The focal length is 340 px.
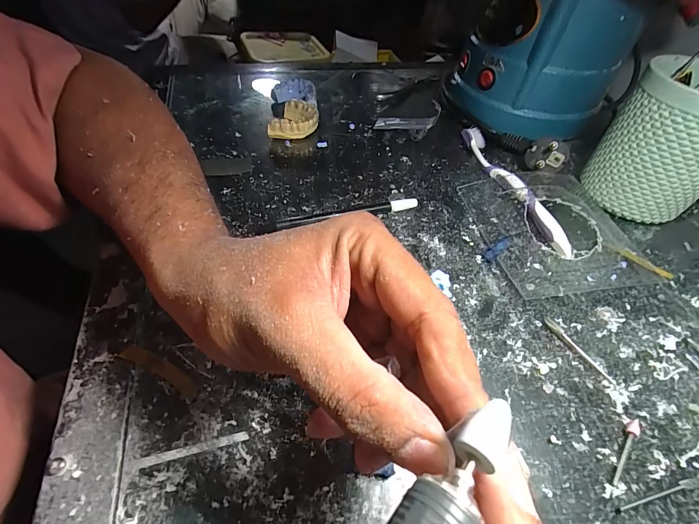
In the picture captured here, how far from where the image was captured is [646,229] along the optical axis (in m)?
0.305

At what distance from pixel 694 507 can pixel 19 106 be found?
16.45 inches

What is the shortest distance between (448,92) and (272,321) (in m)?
0.410

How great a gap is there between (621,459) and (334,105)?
16.00 inches

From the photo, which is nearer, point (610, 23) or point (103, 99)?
point (103, 99)

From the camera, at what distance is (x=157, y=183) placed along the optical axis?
7.08 inches

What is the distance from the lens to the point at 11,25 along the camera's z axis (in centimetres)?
20.2

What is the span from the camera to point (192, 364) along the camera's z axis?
0.194 m

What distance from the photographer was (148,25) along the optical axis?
0.789 m

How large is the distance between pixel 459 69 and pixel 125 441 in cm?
47.0

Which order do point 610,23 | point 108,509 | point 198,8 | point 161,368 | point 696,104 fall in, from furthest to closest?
point 198,8, point 610,23, point 696,104, point 161,368, point 108,509

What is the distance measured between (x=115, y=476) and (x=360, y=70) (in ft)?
1.606

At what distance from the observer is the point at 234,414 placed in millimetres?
181

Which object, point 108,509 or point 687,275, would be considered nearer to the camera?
point 108,509

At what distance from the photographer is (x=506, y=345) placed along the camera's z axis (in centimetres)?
22.1

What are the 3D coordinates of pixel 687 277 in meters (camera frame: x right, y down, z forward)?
(0.266, 0.012, 0.269)

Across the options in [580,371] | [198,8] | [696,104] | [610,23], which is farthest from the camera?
[198,8]

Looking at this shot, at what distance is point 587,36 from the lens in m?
0.321

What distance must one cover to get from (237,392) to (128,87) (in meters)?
0.217

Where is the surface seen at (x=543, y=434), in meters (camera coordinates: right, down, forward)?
(0.106, 0.094, 0.186)

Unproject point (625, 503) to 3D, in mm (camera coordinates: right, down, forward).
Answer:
(136, 119, 168)

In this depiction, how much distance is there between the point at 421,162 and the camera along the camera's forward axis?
352 mm

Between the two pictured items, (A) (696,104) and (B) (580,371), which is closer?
(B) (580,371)
